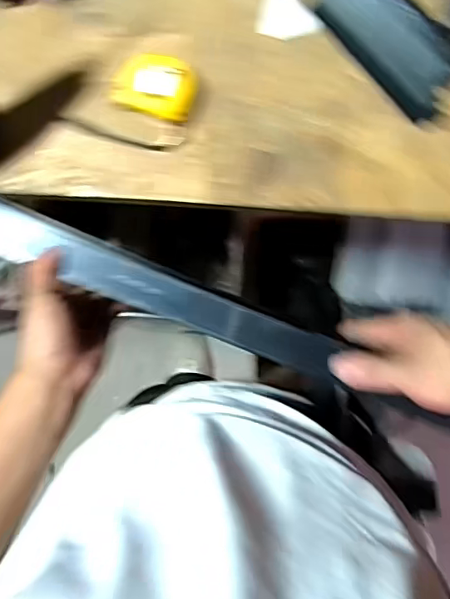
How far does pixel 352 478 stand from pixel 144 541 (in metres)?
0.149

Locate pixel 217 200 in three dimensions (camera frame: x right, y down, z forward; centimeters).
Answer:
(-0.8, -10.8, 57.4)

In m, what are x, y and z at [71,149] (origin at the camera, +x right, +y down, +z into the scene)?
(-0.164, -0.160, 0.564)

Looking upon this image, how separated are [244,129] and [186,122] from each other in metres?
0.062

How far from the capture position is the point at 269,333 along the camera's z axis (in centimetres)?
47.4

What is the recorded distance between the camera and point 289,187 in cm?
56.1

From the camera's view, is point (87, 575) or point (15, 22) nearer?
point (87, 575)

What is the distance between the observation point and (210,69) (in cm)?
56.8

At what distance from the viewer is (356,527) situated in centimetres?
33.6

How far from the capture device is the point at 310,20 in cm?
55.0

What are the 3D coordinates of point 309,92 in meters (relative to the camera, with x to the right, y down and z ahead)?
(0.092, -0.225, 0.564)

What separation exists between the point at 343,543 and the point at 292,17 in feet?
1.636

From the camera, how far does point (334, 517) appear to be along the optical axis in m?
0.340

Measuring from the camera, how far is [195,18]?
1.843 feet

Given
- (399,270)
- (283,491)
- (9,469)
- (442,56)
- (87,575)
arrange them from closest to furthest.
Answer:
(87,575), (283,491), (9,469), (442,56), (399,270)

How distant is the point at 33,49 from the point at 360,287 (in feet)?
2.131

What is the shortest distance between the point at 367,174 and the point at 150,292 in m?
0.263

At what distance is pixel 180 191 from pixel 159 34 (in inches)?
6.82

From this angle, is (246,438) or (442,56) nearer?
(246,438)

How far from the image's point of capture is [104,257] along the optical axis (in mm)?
479

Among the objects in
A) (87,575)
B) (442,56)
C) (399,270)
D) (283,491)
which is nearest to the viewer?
(87,575)

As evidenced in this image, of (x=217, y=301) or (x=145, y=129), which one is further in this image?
(x=145, y=129)

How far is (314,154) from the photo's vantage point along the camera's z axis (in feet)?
1.819
